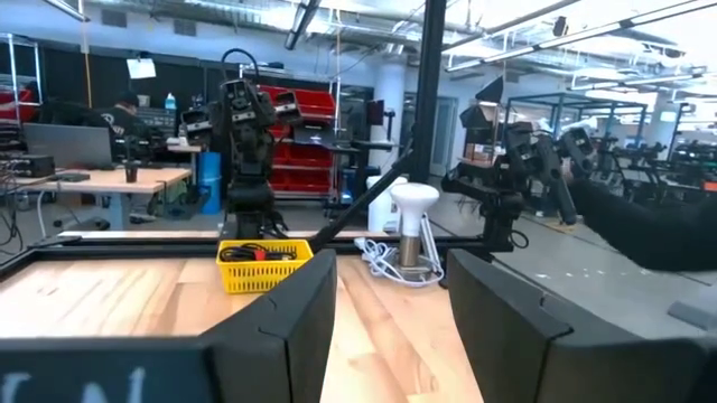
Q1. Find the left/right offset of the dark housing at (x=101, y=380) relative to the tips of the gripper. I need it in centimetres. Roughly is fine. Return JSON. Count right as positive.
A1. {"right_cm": -4}

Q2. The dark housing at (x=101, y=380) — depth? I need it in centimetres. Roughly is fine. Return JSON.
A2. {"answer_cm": 4}

